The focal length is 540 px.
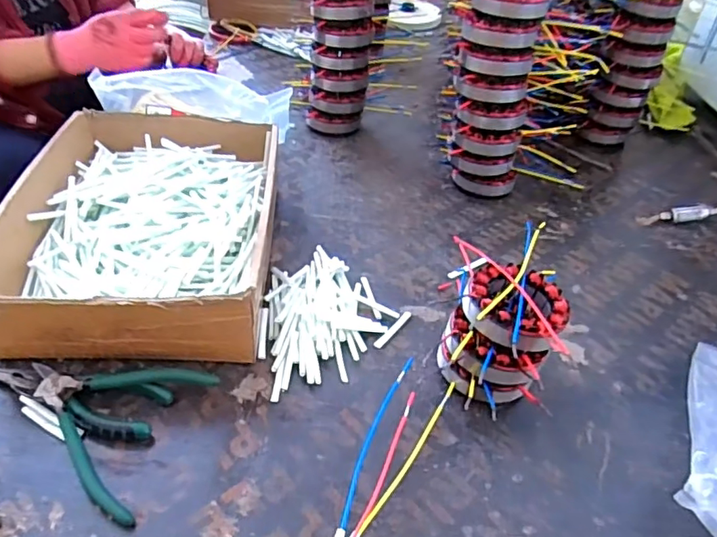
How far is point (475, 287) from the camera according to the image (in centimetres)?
45.4

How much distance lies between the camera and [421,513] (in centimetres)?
40.4

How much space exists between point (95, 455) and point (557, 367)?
414 millimetres

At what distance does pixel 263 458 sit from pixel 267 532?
0.06 metres

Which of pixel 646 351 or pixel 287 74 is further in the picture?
pixel 287 74

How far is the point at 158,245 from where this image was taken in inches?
21.69

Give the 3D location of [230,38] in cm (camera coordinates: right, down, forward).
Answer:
(-25.4, -45.7, 106.0)

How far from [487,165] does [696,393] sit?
1.189ft

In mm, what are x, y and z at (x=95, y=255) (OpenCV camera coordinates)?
(-264, -13, 535)

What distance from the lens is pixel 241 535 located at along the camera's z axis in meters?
0.38

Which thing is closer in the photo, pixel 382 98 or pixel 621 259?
pixel 621 259

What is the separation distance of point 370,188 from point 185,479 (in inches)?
17.64

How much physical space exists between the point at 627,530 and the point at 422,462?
15.9 centimetres

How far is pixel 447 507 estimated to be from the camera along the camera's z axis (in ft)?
1.34

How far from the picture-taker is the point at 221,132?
26.55 inches

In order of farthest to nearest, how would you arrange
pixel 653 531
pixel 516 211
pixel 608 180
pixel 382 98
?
pixel 382 98 > pixel 608 180 > pixel 516 211 > pixel 653 531

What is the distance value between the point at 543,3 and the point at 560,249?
285 mm

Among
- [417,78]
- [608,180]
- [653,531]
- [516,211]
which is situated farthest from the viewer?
[417,78]

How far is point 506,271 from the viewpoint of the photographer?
0.47 meters

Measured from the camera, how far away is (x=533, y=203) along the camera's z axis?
741 mm

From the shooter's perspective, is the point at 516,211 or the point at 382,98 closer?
the point at 516,211

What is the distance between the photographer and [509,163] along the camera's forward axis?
28.00 inches

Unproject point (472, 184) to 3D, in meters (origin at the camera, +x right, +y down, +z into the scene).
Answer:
(0.156, -0.115, 0.738)
